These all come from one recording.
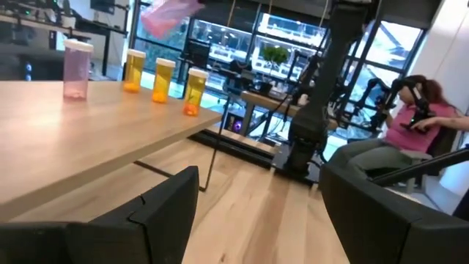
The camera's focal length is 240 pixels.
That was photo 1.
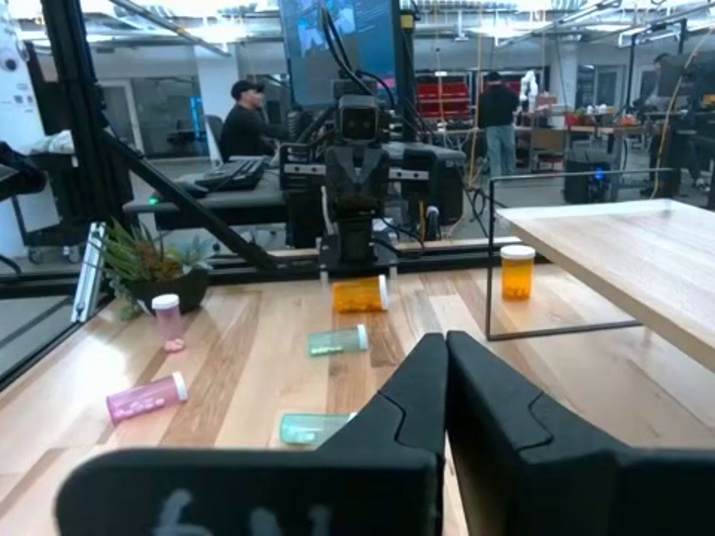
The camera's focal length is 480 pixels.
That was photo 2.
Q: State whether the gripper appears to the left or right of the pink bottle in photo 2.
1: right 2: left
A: 1: right
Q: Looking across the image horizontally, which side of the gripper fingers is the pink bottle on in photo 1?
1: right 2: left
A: 2: left
